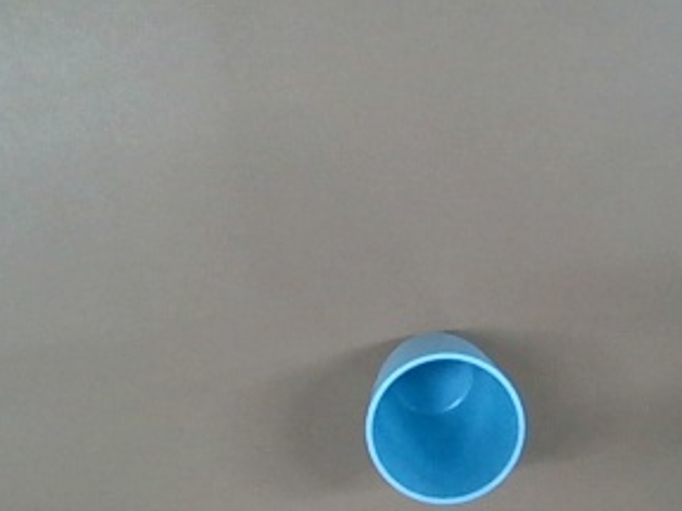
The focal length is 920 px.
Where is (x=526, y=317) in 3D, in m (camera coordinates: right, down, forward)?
(0.110, 0.037, 0.541)

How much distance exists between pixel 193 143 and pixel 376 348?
0.158 m

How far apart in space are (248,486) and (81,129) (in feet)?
0.759

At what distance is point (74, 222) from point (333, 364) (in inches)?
6.73

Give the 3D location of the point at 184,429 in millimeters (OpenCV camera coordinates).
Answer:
(-95, 106, 558)

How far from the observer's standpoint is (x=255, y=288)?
0.544m

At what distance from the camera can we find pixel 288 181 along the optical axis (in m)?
0.535

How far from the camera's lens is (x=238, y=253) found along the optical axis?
1.778 ft

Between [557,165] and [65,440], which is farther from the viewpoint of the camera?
[65,440]

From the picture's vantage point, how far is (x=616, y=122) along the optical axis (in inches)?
20.59

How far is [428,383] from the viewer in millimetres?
547

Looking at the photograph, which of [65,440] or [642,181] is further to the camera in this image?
[65,440]

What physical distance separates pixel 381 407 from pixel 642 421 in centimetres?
16.4

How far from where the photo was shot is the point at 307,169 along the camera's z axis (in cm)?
53.4

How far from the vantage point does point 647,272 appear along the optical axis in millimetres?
534

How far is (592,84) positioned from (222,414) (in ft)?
0.950

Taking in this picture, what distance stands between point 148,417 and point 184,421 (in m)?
0.022

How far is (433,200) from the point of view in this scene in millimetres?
533

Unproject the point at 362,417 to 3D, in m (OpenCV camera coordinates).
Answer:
(0.013, 0.098, 0.552)

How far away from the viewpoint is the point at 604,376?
54.4 cm
